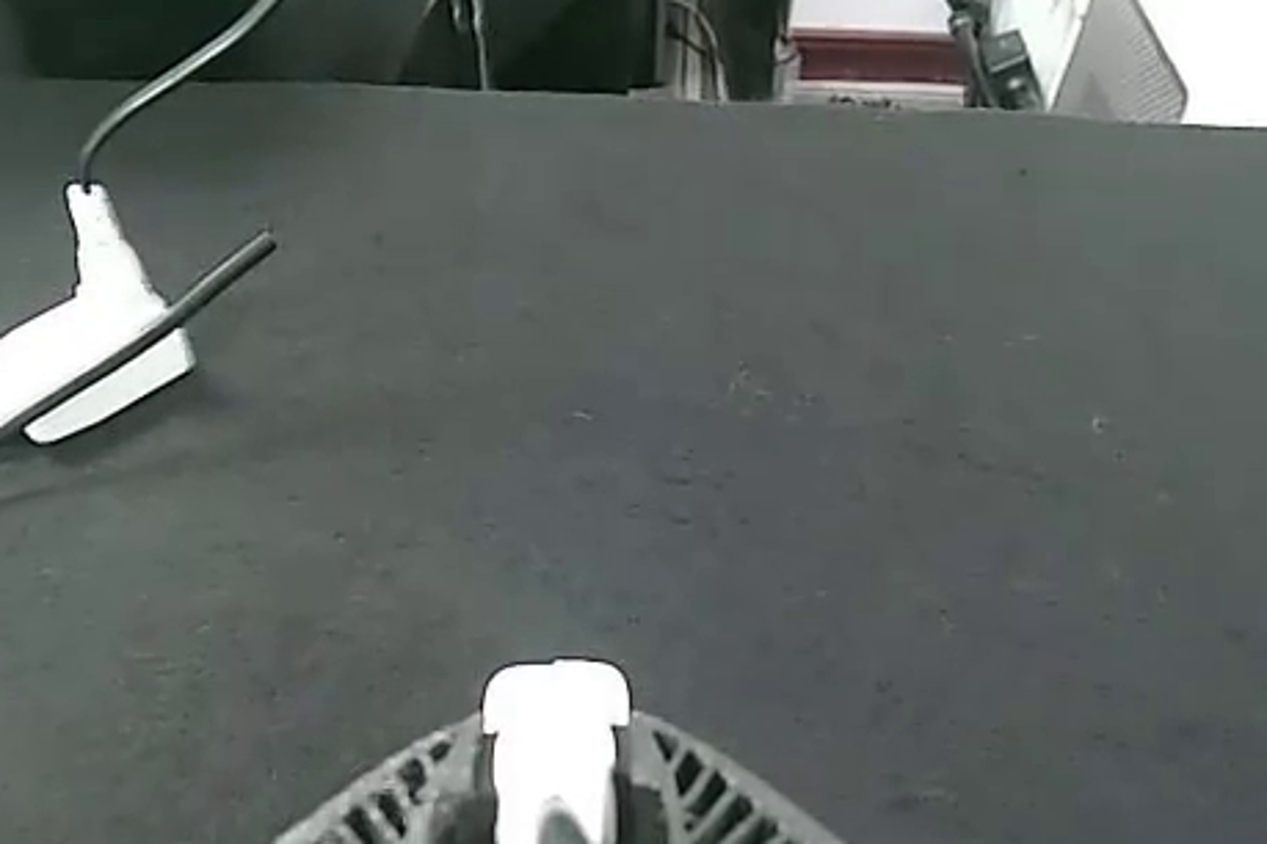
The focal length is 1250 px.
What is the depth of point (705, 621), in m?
0.299
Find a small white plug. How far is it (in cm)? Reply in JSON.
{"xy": [558, 765], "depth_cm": 12.2}
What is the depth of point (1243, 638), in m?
0.295
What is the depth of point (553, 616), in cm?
30.0
